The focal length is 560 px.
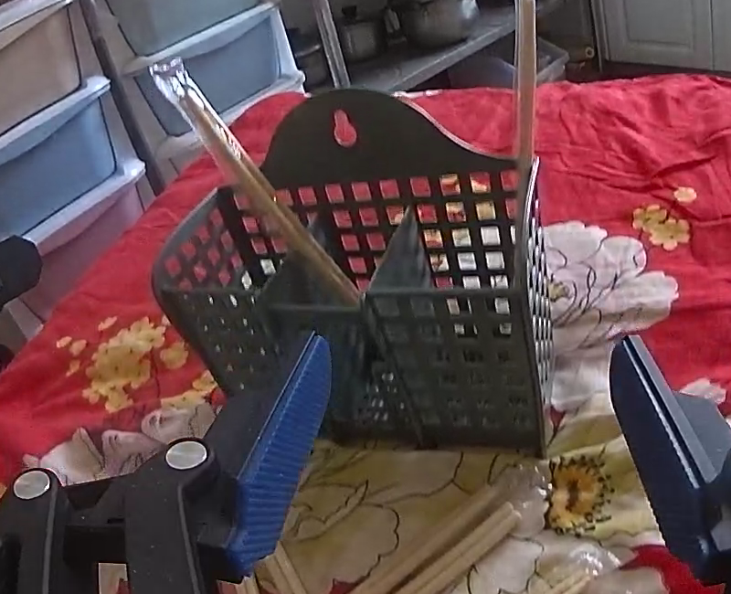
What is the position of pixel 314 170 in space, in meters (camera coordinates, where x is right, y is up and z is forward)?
(-0.026, 0.062, 0.273)

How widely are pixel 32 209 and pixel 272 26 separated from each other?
56.2 centimetres

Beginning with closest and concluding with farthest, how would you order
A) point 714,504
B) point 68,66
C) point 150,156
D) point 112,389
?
point 714,504 < point 112,389 < point 68,66 < point 150,156

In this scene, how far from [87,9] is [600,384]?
0.923 meters

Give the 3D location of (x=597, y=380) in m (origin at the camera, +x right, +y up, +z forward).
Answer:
(0.116, -0.045, 0.267)

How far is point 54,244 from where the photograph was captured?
83.6cm

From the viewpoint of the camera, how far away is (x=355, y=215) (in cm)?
28.0

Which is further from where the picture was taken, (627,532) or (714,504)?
(627,532)

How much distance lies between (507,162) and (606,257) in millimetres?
134

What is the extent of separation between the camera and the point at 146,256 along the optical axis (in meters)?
0.515

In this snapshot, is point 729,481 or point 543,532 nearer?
point 729,481

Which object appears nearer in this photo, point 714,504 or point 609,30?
point 714,504

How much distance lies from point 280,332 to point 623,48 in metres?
1.975

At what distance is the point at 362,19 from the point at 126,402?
123.7 cm

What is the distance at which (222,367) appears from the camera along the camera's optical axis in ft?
0.945

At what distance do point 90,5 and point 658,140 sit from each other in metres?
0.859

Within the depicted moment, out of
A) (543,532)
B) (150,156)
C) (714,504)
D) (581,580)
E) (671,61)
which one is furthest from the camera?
(671,61)

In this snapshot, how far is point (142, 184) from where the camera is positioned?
0.951m

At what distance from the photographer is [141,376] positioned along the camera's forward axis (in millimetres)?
397

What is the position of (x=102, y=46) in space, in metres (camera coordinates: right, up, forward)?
(-0.474, 0.402, 0.826)

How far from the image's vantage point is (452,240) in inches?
10.67

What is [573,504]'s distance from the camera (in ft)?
0.733

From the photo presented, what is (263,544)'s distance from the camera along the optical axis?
0.080 m
